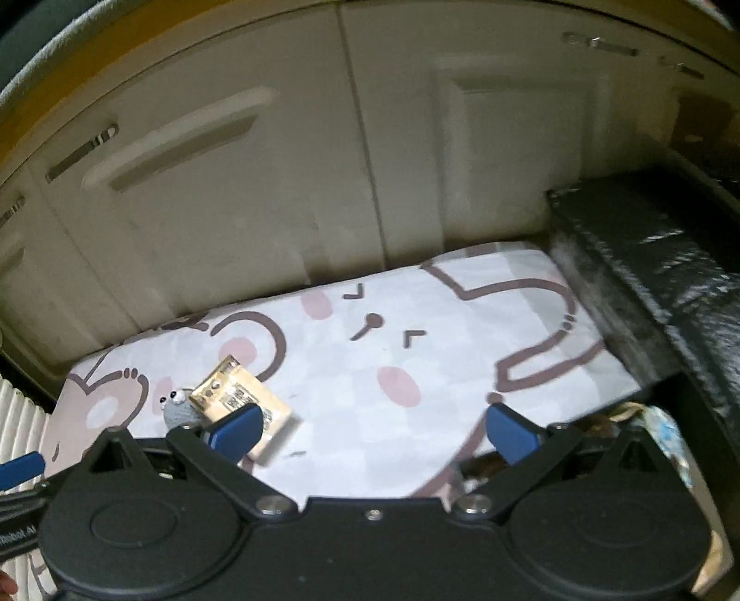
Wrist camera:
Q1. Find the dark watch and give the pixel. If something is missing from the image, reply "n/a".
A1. n/a

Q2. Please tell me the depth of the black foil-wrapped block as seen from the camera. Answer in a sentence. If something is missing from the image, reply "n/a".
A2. The z-distance from the camera to the black foil-wrapped block is 22.7 centimetres.

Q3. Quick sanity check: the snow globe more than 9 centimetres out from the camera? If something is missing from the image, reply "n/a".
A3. n/a

